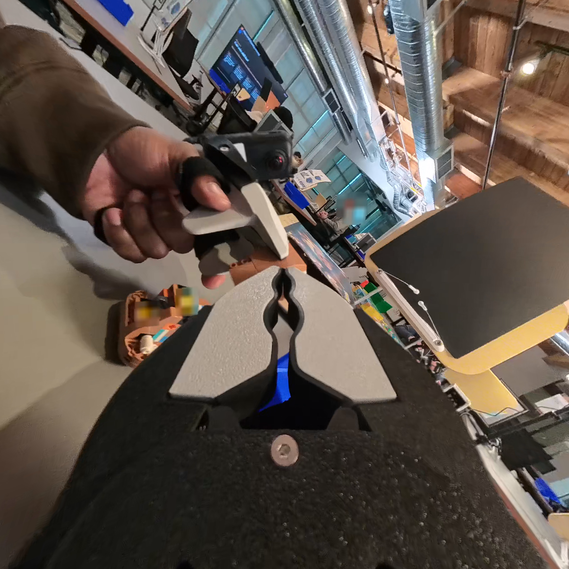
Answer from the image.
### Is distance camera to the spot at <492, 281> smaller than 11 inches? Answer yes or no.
No

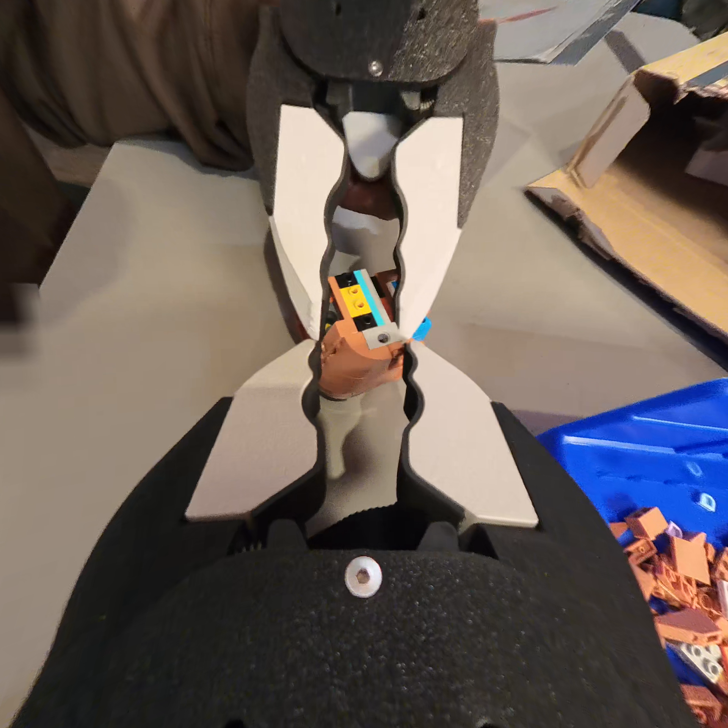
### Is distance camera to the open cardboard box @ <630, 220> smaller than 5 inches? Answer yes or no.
No

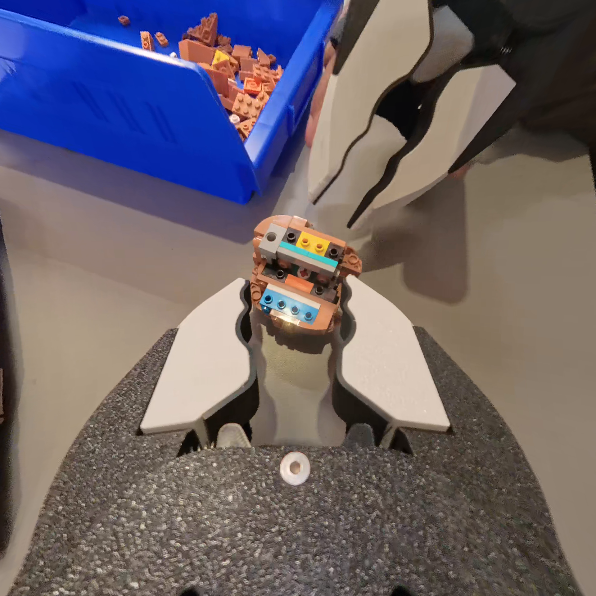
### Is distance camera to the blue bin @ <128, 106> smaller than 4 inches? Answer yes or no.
No

